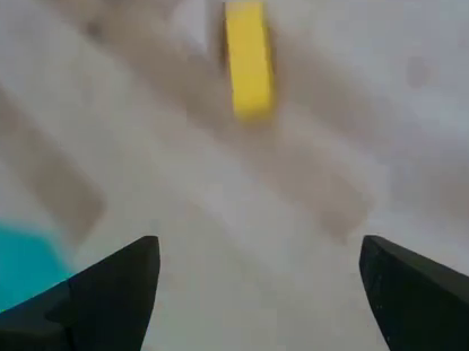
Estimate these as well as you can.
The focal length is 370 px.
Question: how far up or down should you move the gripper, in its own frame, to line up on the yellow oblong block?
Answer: 52 millimetres up

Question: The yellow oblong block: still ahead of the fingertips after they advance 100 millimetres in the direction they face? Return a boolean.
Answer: true

